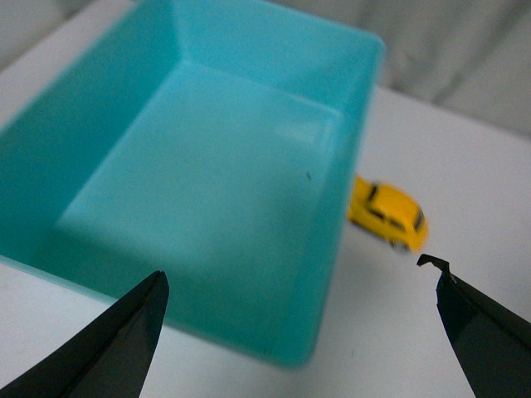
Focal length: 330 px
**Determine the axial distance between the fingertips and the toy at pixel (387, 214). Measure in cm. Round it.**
~19 cm

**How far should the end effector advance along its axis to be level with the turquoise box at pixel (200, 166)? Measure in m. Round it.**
~0.25 m

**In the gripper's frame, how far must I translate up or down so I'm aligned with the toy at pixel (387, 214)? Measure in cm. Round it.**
9 cm down

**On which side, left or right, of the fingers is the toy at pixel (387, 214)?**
right

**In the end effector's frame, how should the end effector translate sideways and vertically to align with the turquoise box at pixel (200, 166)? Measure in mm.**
79 mm to the left; 75 mm down

